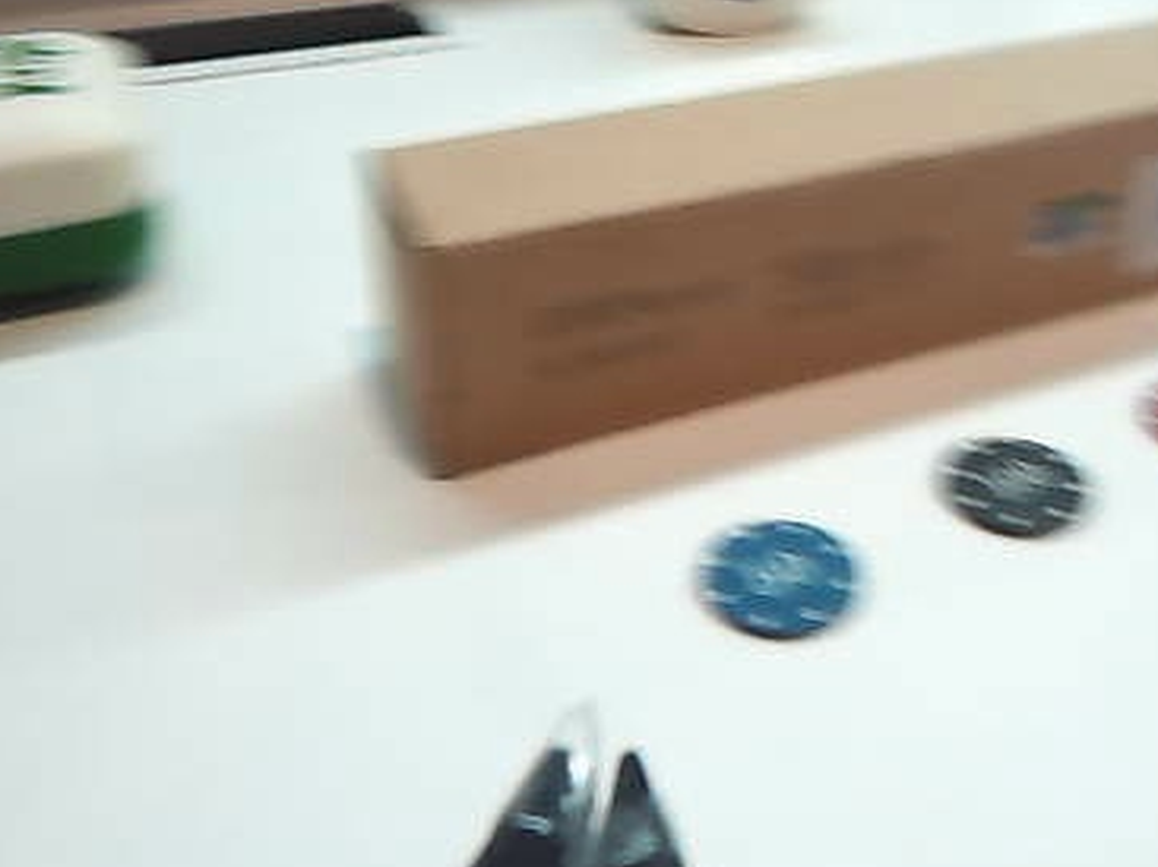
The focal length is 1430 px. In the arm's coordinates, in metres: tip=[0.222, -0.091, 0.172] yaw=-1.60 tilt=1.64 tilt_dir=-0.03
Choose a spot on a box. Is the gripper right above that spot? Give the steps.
Box: pixel (640, 264)
Going straight down, the gripper lands: below the picture
Offset right in the picture ~ -0.017 m
Offset up in the picture ~ 0.259 m
Picture right, in the arm's axes = (cos(yaw), sin(yaw)) = (cos(-1.60), sin(-1.60)) = (-0.029, -1.000)
Picture up, in the arm's axes = (-sin(yaw), cos(yaw)) = (1.000, -0.029)
Move = offset right * picture right + offset up * picture up = -0.017 * (-0.029, -1.000) + 0.259 * (1.000, -0.029) = (0.259, 0.009) m
New position = tip + move = (0.222, -0.091) + (0.259, 0.009) = (0.481, -0.082) m
Distance to move = sqrt(0.259**2 + 0.009**2) = 0.259 m
Lined up (within 0.02 m)? 0.259 >= 0.02, so no
